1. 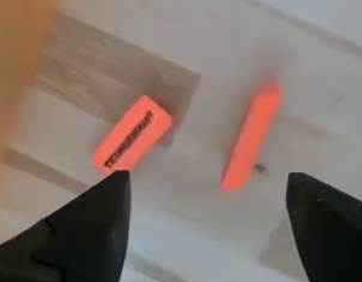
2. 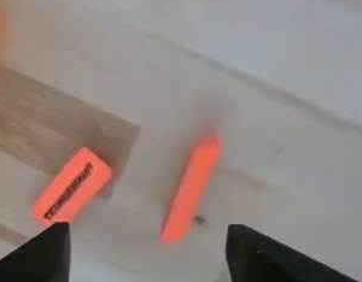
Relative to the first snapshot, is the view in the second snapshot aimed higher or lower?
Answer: higher
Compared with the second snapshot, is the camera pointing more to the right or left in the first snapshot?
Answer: left
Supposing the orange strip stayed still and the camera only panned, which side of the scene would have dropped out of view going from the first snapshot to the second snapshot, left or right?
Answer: left
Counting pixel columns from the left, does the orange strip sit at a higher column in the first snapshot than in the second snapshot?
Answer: yes
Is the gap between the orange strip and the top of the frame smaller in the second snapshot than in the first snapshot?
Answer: no
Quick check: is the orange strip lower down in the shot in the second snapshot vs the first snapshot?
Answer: yes
